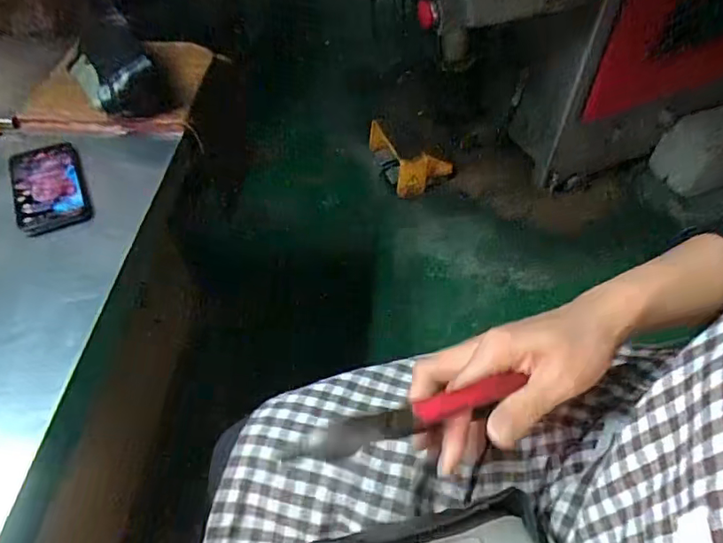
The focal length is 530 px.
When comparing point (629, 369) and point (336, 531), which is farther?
point (629, 369)

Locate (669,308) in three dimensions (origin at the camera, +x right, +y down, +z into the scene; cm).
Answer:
(20.4, 2.4, 33.8)

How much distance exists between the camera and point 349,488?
368mm

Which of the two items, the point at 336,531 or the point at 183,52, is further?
the point at 183,52

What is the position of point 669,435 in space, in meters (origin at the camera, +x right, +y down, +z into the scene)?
(0.164, 0.087, 0.274)

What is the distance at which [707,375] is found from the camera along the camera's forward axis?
0.831 feet

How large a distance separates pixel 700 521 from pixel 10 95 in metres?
1.246

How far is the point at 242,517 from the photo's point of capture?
37.3 cm

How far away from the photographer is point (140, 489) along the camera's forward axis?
2.927 feet

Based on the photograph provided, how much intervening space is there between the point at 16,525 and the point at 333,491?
649mm

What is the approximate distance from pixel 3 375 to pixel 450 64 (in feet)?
1.753

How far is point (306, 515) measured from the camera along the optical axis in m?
0.370

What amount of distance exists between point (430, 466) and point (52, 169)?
0.603 meters

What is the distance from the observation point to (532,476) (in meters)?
0.387

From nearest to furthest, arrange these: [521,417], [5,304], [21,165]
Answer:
[521,417], [5,304], [21,165]

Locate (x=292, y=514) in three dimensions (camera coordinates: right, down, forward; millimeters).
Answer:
(-46, 165, 371)

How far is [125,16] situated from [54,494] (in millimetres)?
874

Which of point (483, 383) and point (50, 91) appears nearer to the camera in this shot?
point (483, 383)

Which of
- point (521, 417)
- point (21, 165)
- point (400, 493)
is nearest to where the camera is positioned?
point (521, 417)

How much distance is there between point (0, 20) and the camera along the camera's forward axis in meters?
0.992

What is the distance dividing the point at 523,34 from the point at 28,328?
0.557m

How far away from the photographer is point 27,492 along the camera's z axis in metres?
0.793

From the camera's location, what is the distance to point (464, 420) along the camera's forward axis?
12.26 inches
